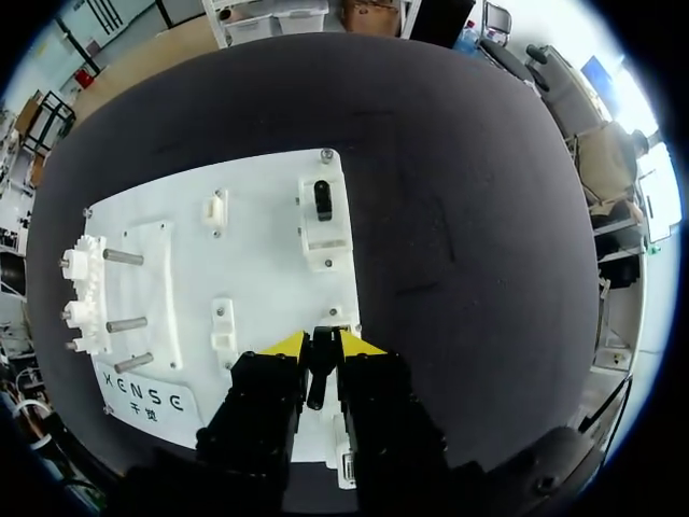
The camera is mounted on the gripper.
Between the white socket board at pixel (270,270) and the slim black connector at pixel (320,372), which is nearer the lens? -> From the camera's viewpoint, the closer of the slim black connector at pixel (320,372) and the white socket board at pixel (270,270) is the slim black connector.
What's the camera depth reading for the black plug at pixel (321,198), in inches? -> The depth of the black plug at pixel (321,198) is 4.2 in.
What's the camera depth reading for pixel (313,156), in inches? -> The range from the camera to pixel (313,156) is 6.4 in.
